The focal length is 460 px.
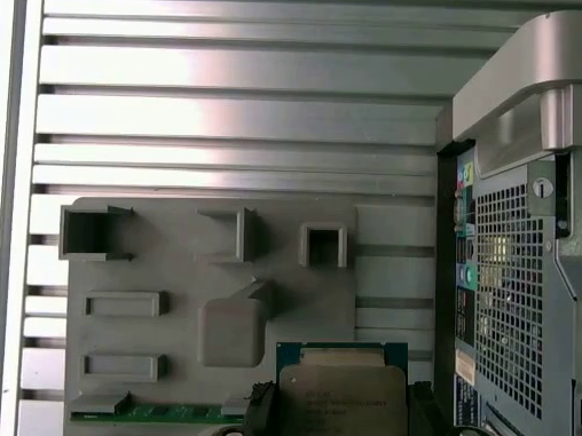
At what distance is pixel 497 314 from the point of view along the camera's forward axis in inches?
9.90

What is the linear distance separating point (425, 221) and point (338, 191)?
0.233 ft

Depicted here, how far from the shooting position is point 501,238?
250mm

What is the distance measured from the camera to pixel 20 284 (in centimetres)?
36.1

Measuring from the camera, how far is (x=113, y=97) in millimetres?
366

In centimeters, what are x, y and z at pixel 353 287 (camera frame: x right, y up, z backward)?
(4.7, -5.3, -34.1)

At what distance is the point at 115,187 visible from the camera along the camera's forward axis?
36.2cm

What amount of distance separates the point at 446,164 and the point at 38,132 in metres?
0.318

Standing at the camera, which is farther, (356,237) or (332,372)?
(356,237)

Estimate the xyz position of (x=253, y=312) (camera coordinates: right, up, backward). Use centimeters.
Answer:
(-1.7, -4.3, -20.6)

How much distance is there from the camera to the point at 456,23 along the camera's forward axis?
1.158 ft

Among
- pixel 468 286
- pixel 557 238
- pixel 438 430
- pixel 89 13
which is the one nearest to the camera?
pixel 438 430

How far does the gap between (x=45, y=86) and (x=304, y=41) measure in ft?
0.689

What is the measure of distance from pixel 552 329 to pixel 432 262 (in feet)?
0.509

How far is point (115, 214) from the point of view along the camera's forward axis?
0.354 metres

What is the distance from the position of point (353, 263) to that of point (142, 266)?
0.160m

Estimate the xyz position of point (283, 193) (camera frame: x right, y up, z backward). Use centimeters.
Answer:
(-0.6, 1.9, -35.4)

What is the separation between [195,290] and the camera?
1.137 feet

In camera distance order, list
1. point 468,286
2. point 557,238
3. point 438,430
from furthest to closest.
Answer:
point 468,286 > point 557,238 > point 438,430

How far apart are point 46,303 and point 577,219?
363 millimetres

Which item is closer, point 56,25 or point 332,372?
point 332,372

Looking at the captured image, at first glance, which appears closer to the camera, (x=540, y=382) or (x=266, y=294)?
(x=540, y=382)

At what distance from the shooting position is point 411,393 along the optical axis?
0.144 metres
